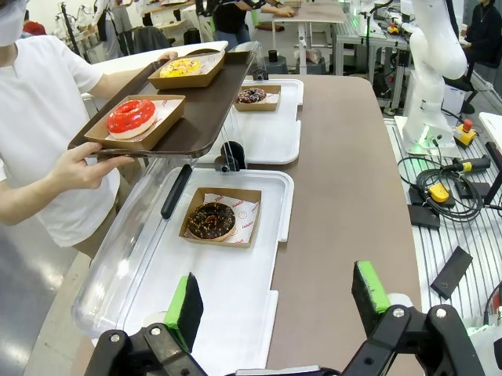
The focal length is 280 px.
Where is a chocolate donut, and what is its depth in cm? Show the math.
Position in the image: (212, 222)
Opposite edges: (187, 222), (234, 222)
Apparent size = 234 - 187 = 47 px
True size ~ 9.2 cm
Distance from the camera = focal length * true size / apparent size = 280 * 9.2 / 47 = 54.8 cm
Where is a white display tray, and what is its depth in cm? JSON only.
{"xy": [269, 133], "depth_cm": 75.6}
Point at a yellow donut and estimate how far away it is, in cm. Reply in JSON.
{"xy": [182, 66], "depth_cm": 56.2}
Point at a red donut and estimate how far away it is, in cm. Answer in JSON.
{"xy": [133, 117], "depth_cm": 41.6}
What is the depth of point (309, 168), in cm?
66.2
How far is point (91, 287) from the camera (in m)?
0.320
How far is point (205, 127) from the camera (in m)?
0.432
